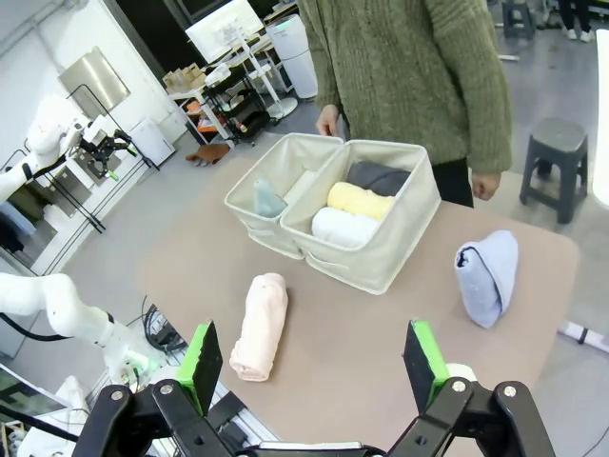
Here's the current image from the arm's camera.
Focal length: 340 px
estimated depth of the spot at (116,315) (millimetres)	2499
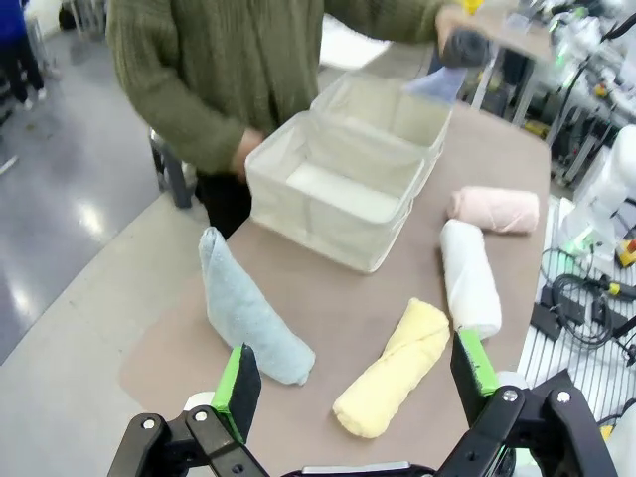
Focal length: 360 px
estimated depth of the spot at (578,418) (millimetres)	65
